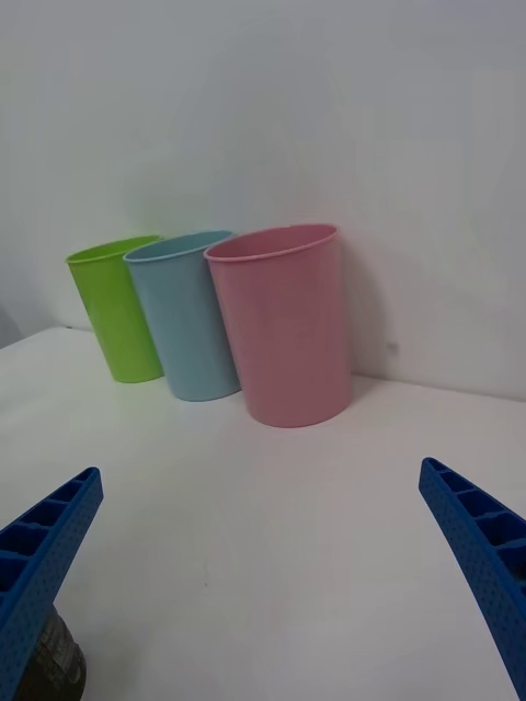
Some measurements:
- Report the depth value at point <114, 287>.
- About 66.4 centimetres from the camera.
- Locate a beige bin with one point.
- This image doesn't seem to have a beige bin in it.
- What's the 3D distance point <397, 401> to the light blue bin at <191, 317>?
- I'd say 29.1 centimetres.
- Find the pink bin. Give the pixel, then the depth in cm.
- <287, 329>, 47.9 centimetres
- Estimate the real-world distance between point <232, 382> and point <400, 526>.
- The distance is about 32.9 centimetres.
